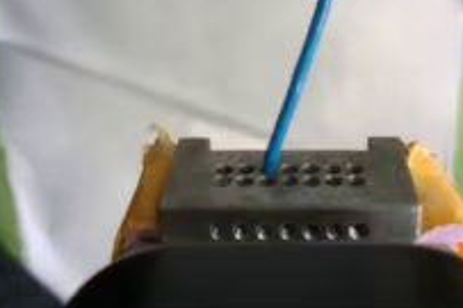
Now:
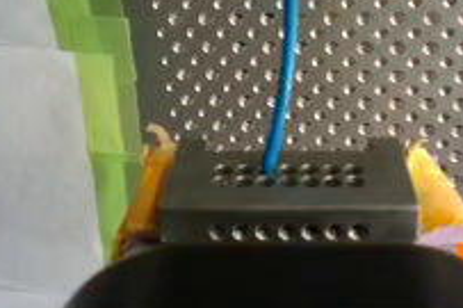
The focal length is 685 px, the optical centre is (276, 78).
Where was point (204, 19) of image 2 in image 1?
out of view
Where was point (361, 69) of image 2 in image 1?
out of view
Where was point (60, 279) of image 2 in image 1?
out of view
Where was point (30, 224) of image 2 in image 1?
out of view
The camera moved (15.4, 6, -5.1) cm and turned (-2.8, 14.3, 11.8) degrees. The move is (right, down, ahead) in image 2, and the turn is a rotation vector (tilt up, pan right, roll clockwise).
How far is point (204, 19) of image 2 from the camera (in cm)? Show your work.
Same point in image 1: out of view, so can't triangulate
Depth ≈ 43.5 cm
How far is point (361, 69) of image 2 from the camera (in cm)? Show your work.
Same point in image 1: out of view, so can't triangulate
Depth ≈ 43.6 cm
